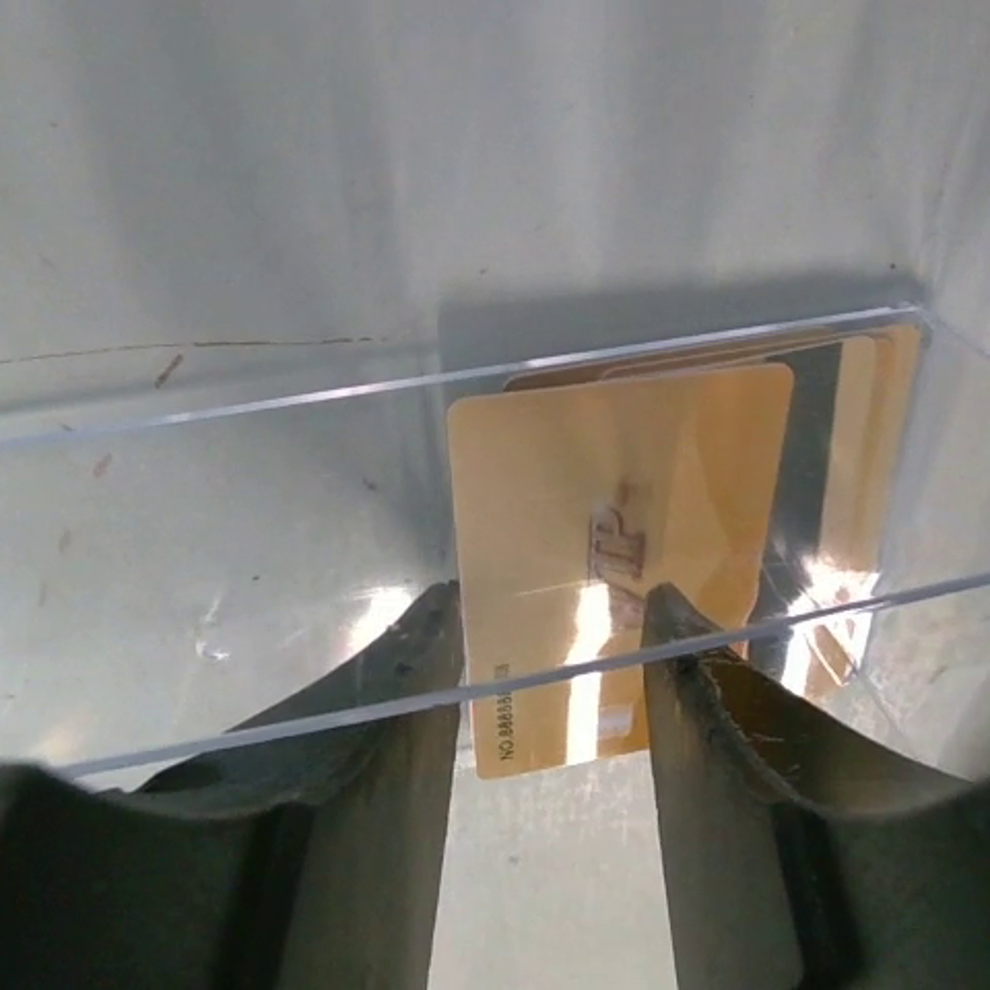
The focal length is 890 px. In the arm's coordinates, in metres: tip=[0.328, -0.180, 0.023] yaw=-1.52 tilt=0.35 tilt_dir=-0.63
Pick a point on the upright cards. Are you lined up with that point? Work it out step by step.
Upright cards: pixel (617, 485)
Spot straight below the gripper: (538, 575)
Offset right in the image ≈ 0.014 m
Offset up in the image ≈ 0.016 m
Image right, in the arm's axes = (cos(yaw), sin(yaw)) = (cos(-1.52), sin(-1.52)) = (0.051, -0.999)
Image up, in the arm's axes = (-sin(yaw), cos(yaw)) = (0.999, 0.051)
Move = offset right × image right + offset up × image up = 0.014 × (0.051, -0.999) + 0.016 × (0.999, 0.051) = (0.017, -0.013) m
Target = tip + move = (0.328, -0.180) + (0.017, -0.013) = (0.345, -0.193) m
Distance to move = √(0.017² + (-0.013)²) = 0.021 m
Lined up (within 0.02 m)? 0.021 ≥ 0.02, so no
